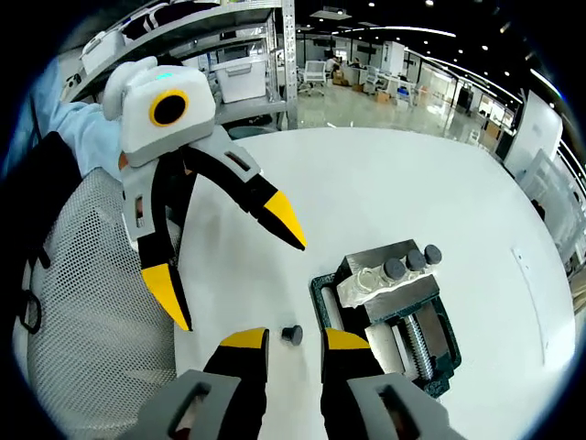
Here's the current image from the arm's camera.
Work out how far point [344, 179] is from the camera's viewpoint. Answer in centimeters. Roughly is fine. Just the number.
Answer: 29
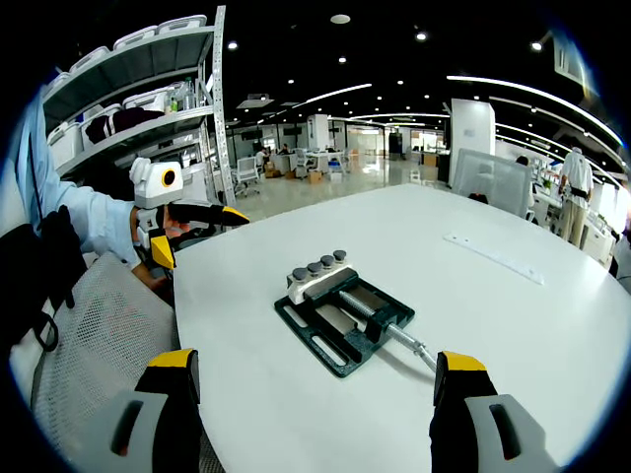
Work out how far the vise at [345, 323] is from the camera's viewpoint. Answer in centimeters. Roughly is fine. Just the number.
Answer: 23
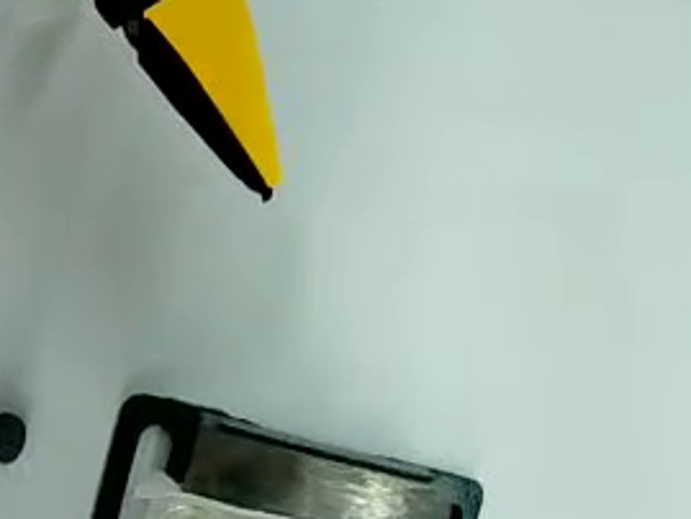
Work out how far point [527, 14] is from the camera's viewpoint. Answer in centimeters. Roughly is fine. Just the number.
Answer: 26
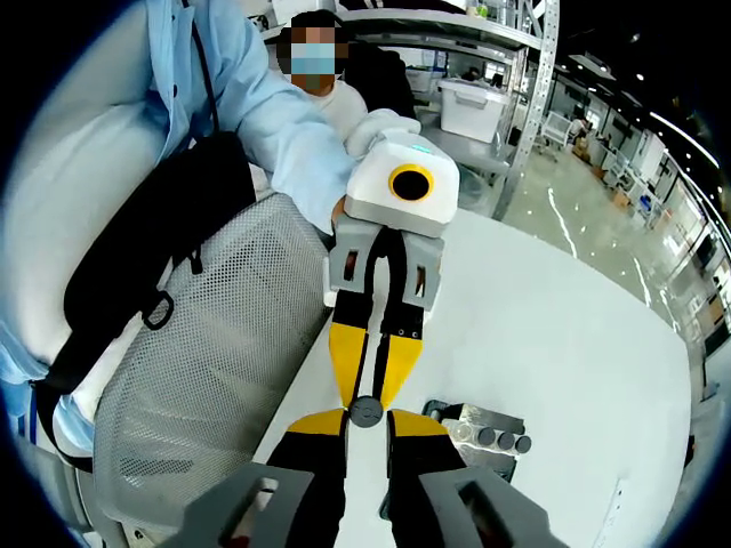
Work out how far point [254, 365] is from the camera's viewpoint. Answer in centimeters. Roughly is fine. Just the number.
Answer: 30
